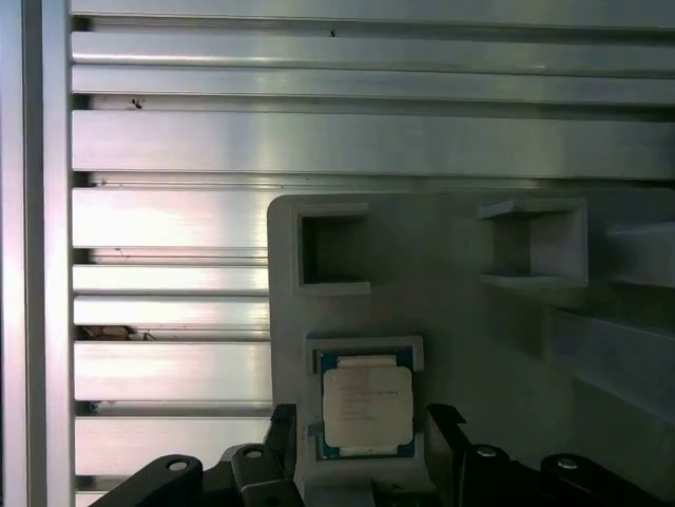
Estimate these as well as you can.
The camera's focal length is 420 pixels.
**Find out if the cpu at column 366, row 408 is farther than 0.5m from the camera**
nope

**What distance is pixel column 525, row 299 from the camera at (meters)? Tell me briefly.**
From the lens, pixel column 525, row 299 is about 0.215m away.

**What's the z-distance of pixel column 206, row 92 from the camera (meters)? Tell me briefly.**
Pixel column 206, row 92 is at a depth of 0.214m.

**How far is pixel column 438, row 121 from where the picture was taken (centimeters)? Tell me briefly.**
The depth of pixel column 438, row 121 is 21.7cm.

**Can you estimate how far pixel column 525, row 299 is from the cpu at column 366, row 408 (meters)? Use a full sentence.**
The segment joining the cpu at column 366, row 408 and pixel column 525, row 299 has a length of 0.099m.

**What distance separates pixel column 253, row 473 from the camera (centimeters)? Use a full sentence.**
Pixel column 253, row 473 has a depth from the camera of 10.1cm.

